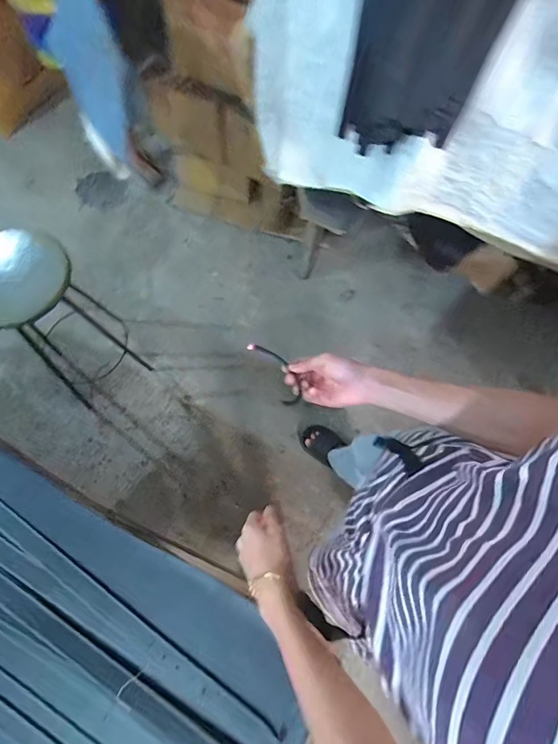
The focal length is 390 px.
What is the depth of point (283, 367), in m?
0.55
